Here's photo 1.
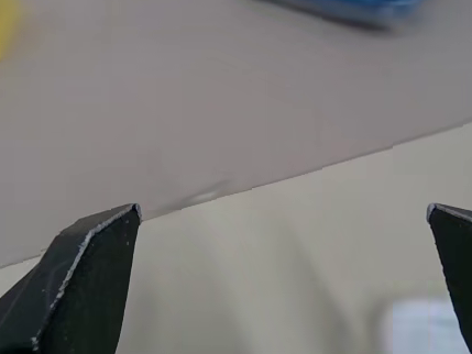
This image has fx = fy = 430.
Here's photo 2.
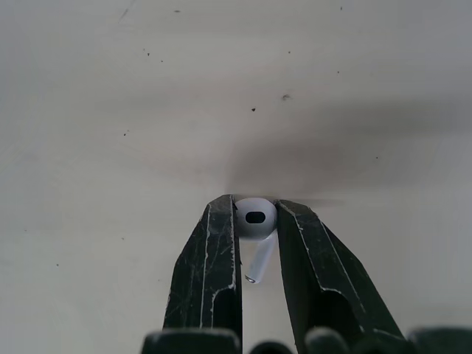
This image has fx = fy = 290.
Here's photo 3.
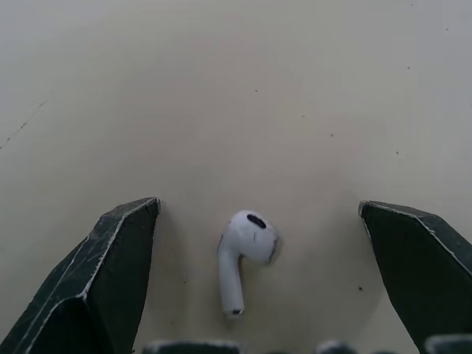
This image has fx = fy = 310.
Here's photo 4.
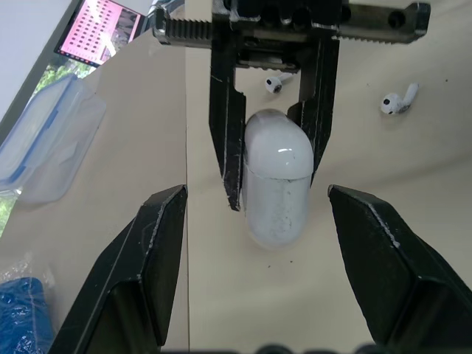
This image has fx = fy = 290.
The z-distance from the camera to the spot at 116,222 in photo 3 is 2.9 inches.
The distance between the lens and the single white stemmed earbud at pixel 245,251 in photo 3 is 3.8 inches.
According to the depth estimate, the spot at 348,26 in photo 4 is 4.1 inches from the camera.
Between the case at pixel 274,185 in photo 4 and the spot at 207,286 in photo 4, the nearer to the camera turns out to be the case at pixel 274,185 in photo 4.
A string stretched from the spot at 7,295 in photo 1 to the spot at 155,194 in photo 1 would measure 5.8 inches.
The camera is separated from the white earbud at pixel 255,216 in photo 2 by 3.7 inches.
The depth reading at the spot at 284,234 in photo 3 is 3.9 inches.
